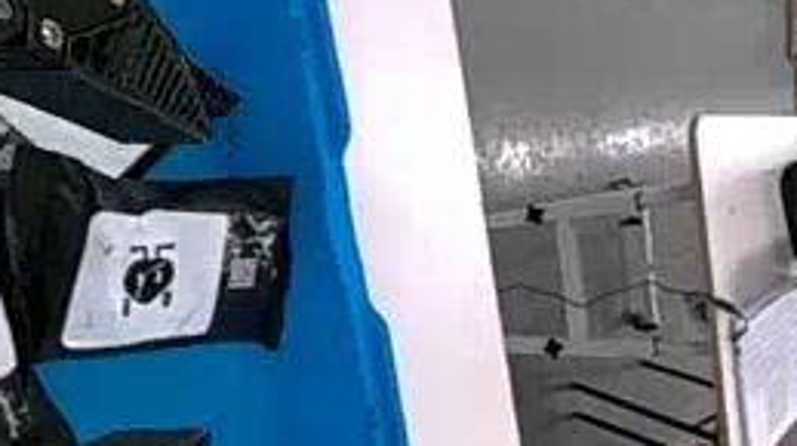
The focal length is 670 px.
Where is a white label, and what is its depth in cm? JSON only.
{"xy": [146, 296], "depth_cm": 27.0}
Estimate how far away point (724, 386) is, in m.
1.034
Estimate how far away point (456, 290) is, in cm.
47.9
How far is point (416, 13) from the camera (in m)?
0.454
